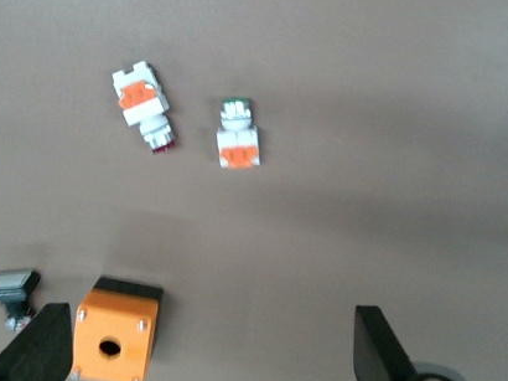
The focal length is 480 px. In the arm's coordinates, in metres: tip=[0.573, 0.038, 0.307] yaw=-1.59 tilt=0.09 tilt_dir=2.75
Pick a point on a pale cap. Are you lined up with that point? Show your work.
Pale cap: pixel (6, 288)
Spot straight below the gripper: (242, 163)
Error right in the picture ≈ -0.244 m
Error up in the picture ≈ -0.128 m
Picture right, in the arm's axes = (cos(yaw), sin(yaw)) = (cos(-1.59), sin(-1.59)) = (-0.019, -1.000)
Picture up, in the arm's axes = (-sin(yaw), cos(yaw)) = (1.000, -0.019)
Move = error right · picture right + error up · picture up = -0.244 · (-0.019, -1.000) + (-0.128) · (1.000, -0.019) = (-0.123, 0.246) m
New position = tip + move = (0.573, 0.038) + (-0.123, 0.246) = (0.450, 0.284) m
Length of the move = √((-0.123)² + 0.246²) = 0.275 m
Lined up (within 0.02 m)? 0.275 ≥ 0.02, so no
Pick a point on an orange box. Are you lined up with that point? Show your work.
Orange box: pixel (118, 330)
Spot straight below the gripper: (242, 163)
Error right in the picture ≈ -0.120 m
Error up in the picture ≈ -0.153 m
Picture right, in the arm's axes = (cos(yaw), sin(yaw)) = (cos(-1.59), sin(-1.59)) = (-0.019, -1.000)
Picture up, in the arm's axes = (-sin(yaw), cos(yaw)) = (1.000, -0.019)
Move = error right · picture right + error up · picture up = -0.120 · (-0.019, -1.000) + (-0.153) · (1.000, -0.019) = (-0.151, 0.123) m
New position = tip + move = (0.573, 0.038) + (-0.151, 0.123) = (0.422, 0.161) m
Length of the move = √((-0.151)² + 0.123²) = 0.195 m
Lined up (within 0.02 m)? 0.195 ≥ 0.02, so no
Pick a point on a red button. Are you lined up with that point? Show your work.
Red button: pixel (144, 104)
Spot straight below the gripper: (242, 163)
Error right in the picture ≈ -0.089 m
Error up in the picture ≈ 0.056 m
Picture right, in the arm's axes = (cos(yaw), sin(yaw)) = (cos(-1.59), sin(-1.59)) = (-0.019, -1.000)
Picture up, in the arm's axes = (-sin(yaw), cos(yaw)) = (1.000, -0.019)
Move = error right · picture right + error up · picture up = -0.089 · (-0.019, -1.000) + 0.056 · (1.000, -0.019) = (0.058, 0.088) m
New position = tip + move = (0.573, 0.038) + (0.058, 0.088) = (0.631, 0.126) m
Length of the move = √(0.058² + 0.088²) = 0.105 m
Lined up (within 0.02 m)? 0.105 ≥ 0.02, so no
